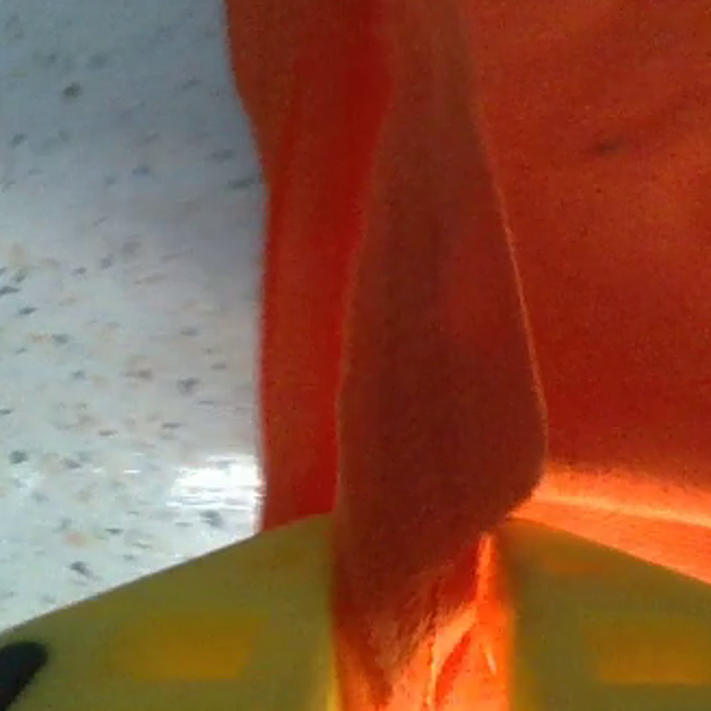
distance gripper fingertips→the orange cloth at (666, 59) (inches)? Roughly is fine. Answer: 4in
